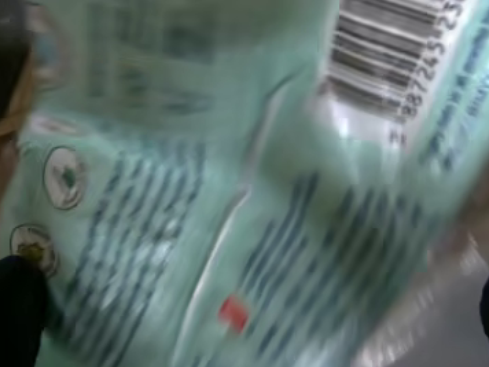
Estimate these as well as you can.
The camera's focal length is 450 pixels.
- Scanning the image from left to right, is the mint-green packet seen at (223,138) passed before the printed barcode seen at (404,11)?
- Yes
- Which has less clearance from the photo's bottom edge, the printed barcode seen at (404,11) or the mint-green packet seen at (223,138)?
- The mint-green packet
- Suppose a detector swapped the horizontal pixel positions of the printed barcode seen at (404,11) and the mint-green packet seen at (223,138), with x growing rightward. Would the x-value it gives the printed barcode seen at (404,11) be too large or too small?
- Too small
